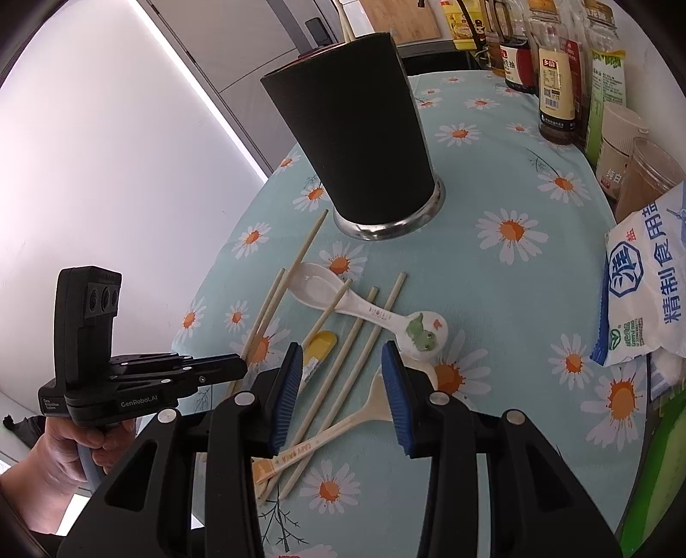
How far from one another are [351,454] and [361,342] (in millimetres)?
80

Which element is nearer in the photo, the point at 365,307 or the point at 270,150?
the point at 365,307

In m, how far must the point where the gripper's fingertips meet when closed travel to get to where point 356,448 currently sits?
0.070

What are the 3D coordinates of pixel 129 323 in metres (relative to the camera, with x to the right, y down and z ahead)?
(-1.098, 0.202, 1.036)

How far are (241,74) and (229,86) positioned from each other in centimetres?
12.0

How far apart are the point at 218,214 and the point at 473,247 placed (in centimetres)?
159.1

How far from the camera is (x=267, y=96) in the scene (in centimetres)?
112.7

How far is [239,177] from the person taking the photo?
1549 mm

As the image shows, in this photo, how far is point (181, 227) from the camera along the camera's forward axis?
4.145 ft

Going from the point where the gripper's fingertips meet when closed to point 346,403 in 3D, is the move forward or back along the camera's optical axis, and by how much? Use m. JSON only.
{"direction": "forward", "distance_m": 0.036}

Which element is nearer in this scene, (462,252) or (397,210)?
(462,252)

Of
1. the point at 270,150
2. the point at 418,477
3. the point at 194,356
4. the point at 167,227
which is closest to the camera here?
the point at 418,477

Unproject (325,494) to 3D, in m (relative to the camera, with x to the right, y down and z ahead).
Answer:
(-0.010, 0.137, 0.132)

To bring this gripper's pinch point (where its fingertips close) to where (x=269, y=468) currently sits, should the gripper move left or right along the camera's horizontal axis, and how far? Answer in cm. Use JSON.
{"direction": "left", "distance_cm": 5.0}

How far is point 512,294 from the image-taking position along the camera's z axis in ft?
0.511

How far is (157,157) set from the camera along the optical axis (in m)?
1.040

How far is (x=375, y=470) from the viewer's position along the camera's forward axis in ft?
0.434

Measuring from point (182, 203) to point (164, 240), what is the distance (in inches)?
9.34

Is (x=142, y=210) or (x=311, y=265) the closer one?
(x=311, y=265)

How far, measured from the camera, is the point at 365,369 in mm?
174

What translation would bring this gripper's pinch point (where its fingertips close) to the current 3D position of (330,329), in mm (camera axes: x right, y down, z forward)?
(-9, -2, 74)

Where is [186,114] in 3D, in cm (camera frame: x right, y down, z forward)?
(-89.9, -99.6, 110.2)

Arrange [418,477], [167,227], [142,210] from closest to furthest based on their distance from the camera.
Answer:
[418,477] → [142,210] → [167,227]

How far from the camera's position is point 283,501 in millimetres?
137

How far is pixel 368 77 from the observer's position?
12.8 centimetres

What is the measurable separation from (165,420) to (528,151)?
0.372 m

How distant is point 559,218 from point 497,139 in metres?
0.150
